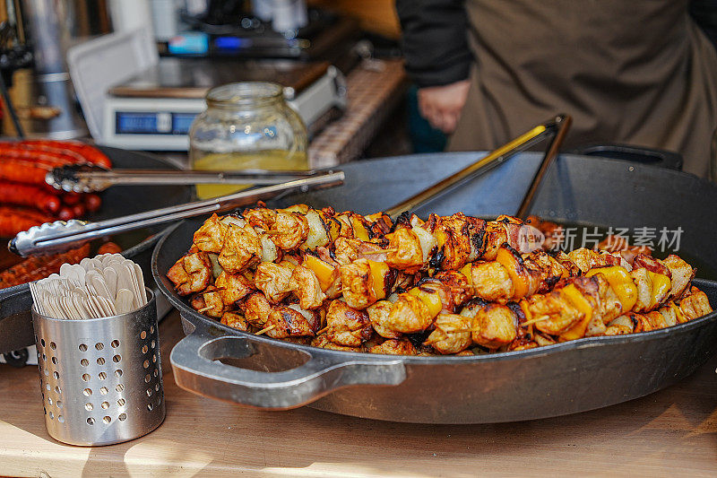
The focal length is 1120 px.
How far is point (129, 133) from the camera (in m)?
1.880
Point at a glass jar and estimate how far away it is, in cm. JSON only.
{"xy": [246, 134], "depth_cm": 142.2}
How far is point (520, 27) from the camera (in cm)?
174.5
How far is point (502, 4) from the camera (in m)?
1.756
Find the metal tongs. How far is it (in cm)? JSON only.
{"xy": [159, 216], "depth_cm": 115.9}
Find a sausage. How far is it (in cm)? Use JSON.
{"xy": [71, 148], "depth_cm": 147.5}
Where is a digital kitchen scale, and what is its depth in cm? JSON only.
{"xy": [187, 86], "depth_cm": 187.4}
